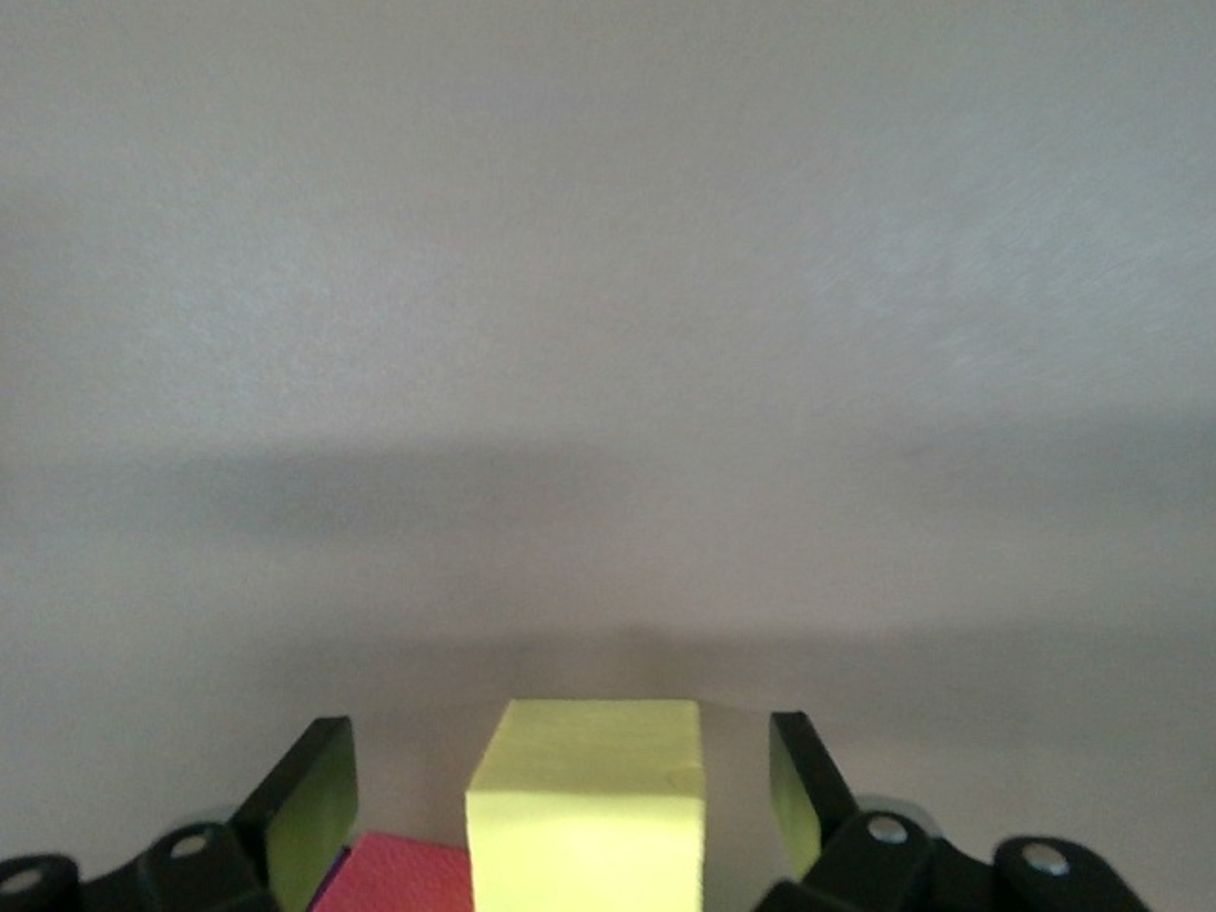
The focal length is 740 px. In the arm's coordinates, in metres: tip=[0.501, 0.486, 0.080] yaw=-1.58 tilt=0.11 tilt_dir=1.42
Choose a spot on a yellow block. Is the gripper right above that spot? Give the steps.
Yellow block: pixel (589, 802)
Spot straight below the gripper: (604, 615)
Gap right in the picture: about 0.003 m
Gap up in the picture: about -0.028 m
Picture right, in the arm's axes = (cos(yaw), sin(yaw)) = (cos(-1.58), sin(-1.58)) = (-0.009, -1.000)
Picture up, in the arm's axes = (-sin(yaw), cos(yaw)) = (1.000, -0.009)
Move = gap right * picture right + gap up * picture up = 0.003 * (-0.009, -1.000) + (-0.028) * (1.000, -0.009) = (-0.028, -0.003) m
Goal = tip + move = (0.501, 0.486) + (-0.028, -0.003) = (0.473, 0.483) m
Distance to move = sqrt((-0.028)^2 + (-0.003)^2) = 0.028 m
Lined up (within 0.02 m)? 0.028 >= 0.02, so no
